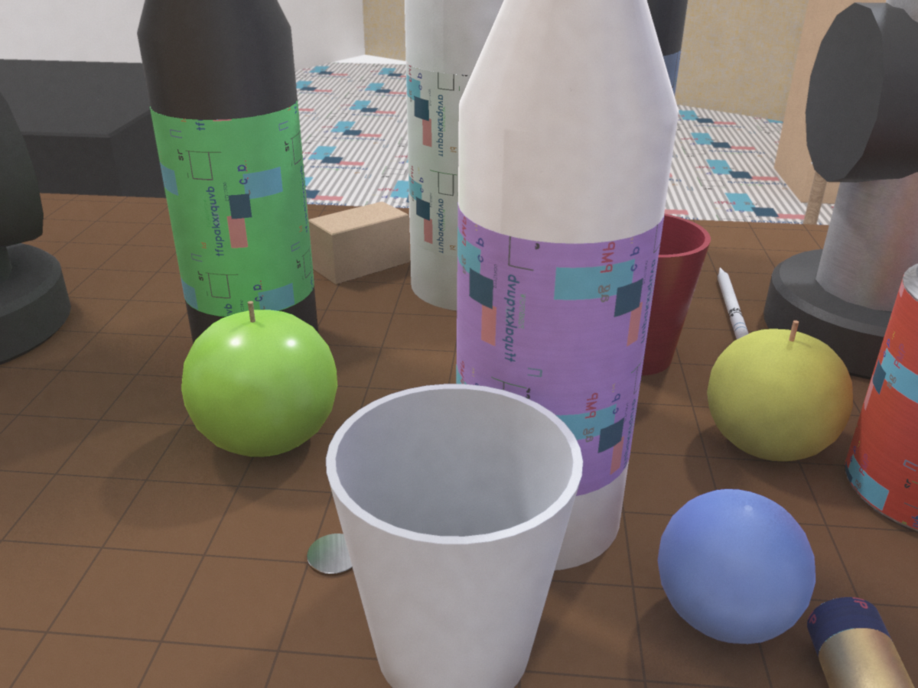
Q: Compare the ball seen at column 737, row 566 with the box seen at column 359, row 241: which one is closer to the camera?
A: ball
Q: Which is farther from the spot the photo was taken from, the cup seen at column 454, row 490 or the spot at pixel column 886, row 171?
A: spot at pixel column 886, row 171
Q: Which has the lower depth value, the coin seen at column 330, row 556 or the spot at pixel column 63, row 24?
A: coin seen at column 330, row 556
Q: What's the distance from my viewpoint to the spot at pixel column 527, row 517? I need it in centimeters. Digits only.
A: 30.2
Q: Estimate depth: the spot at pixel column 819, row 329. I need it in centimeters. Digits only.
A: 48.0
